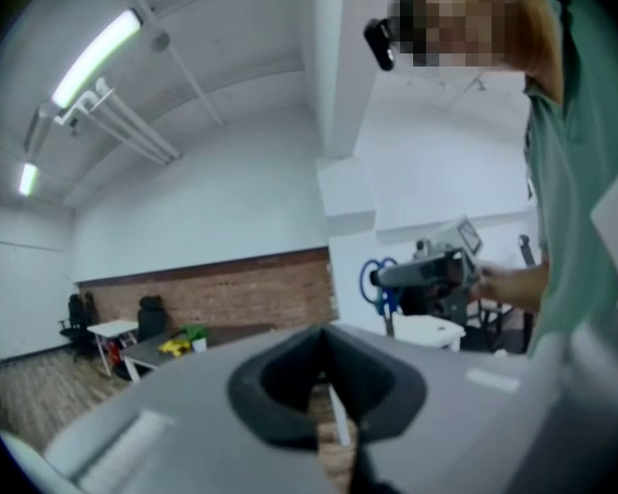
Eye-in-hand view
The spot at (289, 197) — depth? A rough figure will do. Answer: 1.4 metres
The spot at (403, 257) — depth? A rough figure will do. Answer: 1.4 metres
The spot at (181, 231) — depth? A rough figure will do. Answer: 1.5 metres
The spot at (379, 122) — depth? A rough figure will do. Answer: 1.5 metres
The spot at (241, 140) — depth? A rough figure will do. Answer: 1.5 metres
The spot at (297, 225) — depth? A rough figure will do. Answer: 1.4 metres
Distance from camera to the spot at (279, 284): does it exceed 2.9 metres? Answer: no
